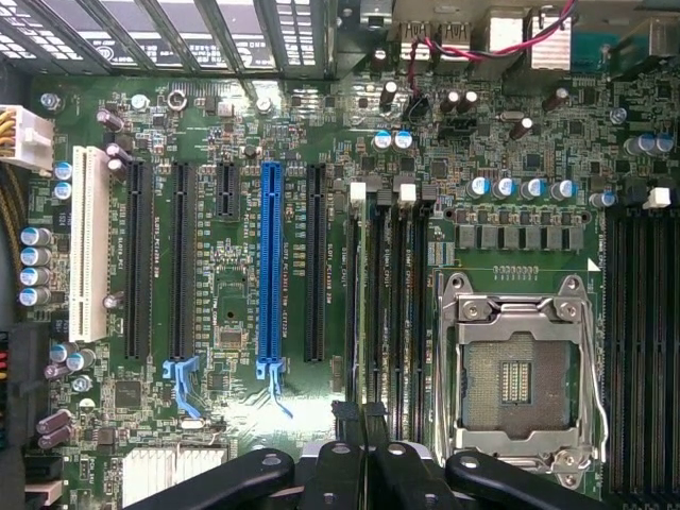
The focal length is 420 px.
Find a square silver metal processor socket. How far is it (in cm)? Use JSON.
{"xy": [521, 408], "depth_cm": 19.8}
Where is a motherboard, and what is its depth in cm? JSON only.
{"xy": [305, 247], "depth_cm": 20.0}
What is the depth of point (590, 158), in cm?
20.4
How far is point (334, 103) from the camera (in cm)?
20.1
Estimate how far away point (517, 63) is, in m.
0.182
